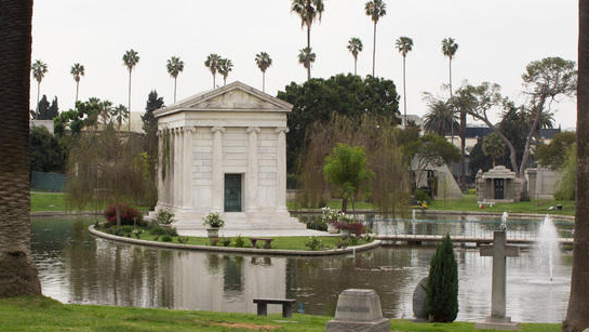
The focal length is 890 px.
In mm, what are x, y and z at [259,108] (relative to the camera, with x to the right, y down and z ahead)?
(-2095, -3469, 53691)

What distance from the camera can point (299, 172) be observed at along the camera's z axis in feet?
238

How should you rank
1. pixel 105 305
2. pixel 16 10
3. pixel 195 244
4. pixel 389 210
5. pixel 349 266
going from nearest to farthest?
pixel 16 10 < pixel 105 305 < pixel 349 266 < pixel 195 244 < pixel 389 210

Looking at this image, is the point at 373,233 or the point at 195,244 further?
the point at 373,233

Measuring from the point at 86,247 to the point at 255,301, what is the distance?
23824 millimetres

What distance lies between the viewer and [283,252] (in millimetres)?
39592

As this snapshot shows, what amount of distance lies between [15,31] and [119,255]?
22.6 m

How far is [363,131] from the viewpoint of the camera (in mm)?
73998

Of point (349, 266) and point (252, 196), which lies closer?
point (349, 266)

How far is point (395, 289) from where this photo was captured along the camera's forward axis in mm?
28152

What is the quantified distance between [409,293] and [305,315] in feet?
21.9

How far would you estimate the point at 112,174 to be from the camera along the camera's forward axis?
173ft

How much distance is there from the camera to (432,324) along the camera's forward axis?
18.4 meters

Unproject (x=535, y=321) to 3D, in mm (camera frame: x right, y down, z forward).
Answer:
(5965, 3852, 21931)

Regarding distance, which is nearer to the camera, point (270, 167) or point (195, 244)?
point (195, 244)

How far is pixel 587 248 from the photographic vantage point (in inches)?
656

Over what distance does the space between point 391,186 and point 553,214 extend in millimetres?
18640

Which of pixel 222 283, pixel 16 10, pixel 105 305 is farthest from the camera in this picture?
pixel 222 283

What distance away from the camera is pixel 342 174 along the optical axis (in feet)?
184

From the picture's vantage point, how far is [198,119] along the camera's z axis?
2110 inches

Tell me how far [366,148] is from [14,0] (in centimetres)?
5385

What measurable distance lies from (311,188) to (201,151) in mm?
14812

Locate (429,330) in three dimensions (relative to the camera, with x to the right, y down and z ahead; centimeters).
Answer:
(264, 321, 1731)
